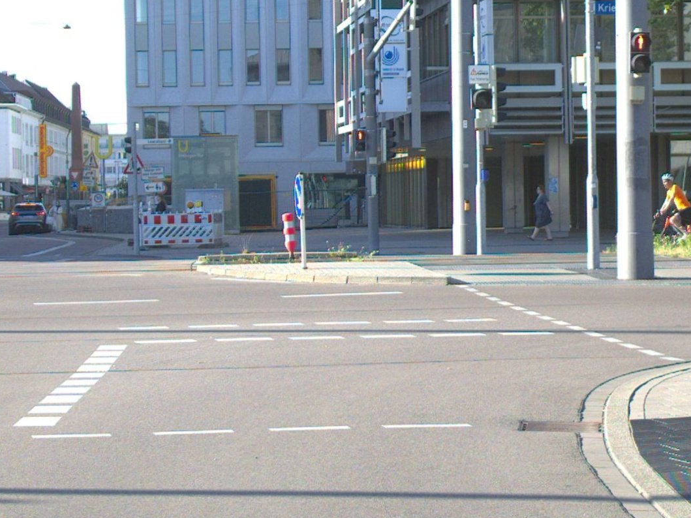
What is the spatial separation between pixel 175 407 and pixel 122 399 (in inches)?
26.5

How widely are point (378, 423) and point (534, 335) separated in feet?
24.8

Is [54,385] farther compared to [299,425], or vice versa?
[54,385]

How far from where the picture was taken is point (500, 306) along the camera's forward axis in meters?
25.0

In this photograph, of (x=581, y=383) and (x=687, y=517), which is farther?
(x=581, y=383)

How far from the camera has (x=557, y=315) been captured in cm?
2379

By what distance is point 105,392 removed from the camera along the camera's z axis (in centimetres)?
1588

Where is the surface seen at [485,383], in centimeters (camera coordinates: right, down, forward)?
(102, 90, 1637)

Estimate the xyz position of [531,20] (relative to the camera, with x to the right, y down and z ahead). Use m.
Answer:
(6.02, -7.66, 72.14)

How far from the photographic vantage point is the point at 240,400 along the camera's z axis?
15.3 m

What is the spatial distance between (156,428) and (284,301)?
12.4 m

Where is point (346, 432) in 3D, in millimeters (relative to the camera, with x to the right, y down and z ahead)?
(3, 1029, 13357)

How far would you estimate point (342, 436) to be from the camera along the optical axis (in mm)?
13160

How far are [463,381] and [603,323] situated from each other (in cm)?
641

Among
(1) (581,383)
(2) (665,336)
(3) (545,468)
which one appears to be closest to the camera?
(3) (545,468)

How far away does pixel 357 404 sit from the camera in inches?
586

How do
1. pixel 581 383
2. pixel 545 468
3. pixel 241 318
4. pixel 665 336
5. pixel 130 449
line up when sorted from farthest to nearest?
pixel 241 318
pixel 665 336
pixel 581 383
pixel 130 449
pixel 545 468

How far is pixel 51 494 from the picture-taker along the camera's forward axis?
35.6 feet

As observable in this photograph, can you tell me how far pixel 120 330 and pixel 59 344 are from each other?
1601 mm

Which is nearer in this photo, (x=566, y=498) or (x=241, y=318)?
(x=566, y=498)

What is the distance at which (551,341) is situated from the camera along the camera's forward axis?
2069 cm

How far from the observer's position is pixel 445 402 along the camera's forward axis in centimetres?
1505

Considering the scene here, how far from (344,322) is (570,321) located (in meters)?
2.33
